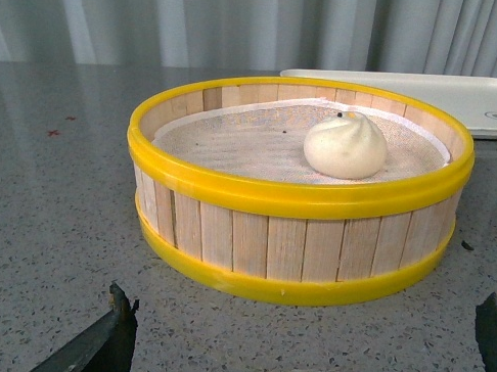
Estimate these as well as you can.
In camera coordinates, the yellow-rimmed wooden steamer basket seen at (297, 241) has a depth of 7 inches.
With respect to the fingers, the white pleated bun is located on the right.
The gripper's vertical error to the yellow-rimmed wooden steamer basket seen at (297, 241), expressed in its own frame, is 1 inch down.
